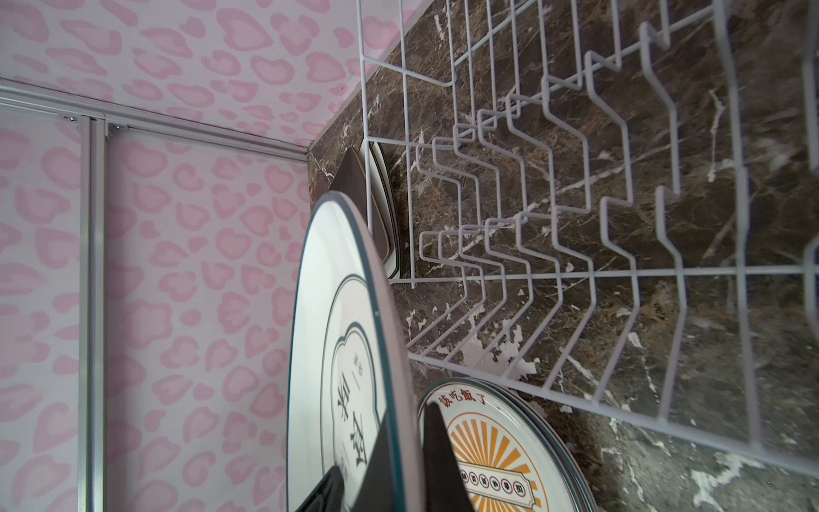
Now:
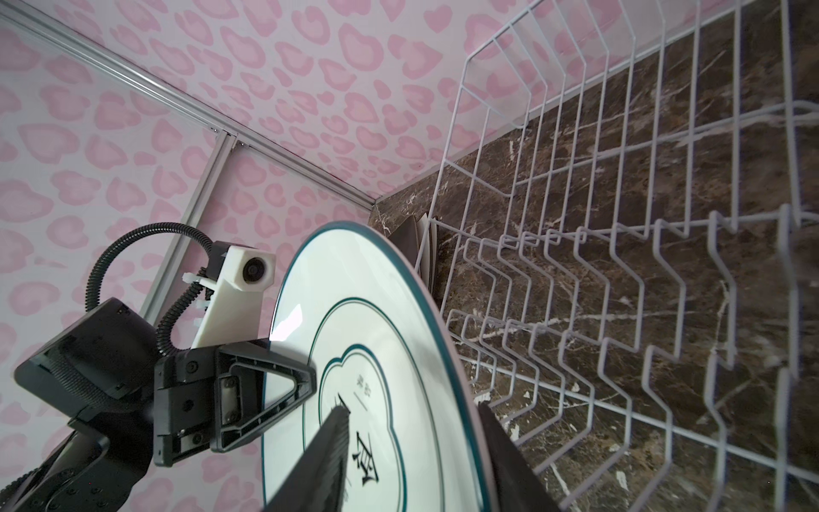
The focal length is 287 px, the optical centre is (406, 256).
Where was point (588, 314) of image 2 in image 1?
[567, 186]
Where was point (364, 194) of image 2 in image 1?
[293, 145]
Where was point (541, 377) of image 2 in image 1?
[533, 269]
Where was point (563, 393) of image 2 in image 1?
[560, 277]
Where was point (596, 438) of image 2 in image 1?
[600, 310]
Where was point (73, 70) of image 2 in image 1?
out of view
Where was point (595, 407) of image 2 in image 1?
[596, 279]
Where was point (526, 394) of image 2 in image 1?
[520, 292]
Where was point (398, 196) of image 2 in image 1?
[330, 133]
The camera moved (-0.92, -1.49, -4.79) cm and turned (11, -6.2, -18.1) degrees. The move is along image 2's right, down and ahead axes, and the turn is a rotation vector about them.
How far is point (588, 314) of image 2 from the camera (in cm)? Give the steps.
Match in image 1: (567, 186)
Lens distortion: small
Corrected for the turn = (567, 186) rotated by (-11, 6.2, 18.1) degrees = (614, 300)
Disparity in x = 614 - 588 = 26 px
Pixels from centre = 614 - 406 = 208 px
Depth = (focal length · move right - pixels from centre · move ahead) / disparity = (287 · (-0.92) - 208 · (-4.79)) / 26 = (-264.04 - (-996.32)) / 26 = 732.28 / 26 = 28.2 cm
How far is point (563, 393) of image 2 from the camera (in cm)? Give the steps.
Match in image 1: (560, 277)
Lens distortion: small, but non-square pixels can throw off triangulation
Estimated depth ≈ 27.3 cm
